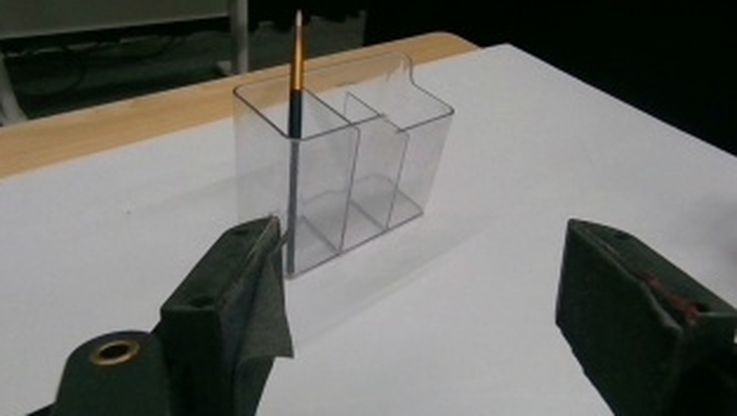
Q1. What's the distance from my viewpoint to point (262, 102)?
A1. 12 in.

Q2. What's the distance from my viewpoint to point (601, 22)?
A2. 34 in.

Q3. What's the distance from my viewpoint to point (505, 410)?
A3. 10 in.

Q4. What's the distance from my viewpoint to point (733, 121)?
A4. 28 in.

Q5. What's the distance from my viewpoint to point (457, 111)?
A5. 20 in.

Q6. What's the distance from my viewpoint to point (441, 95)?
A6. 21 in.

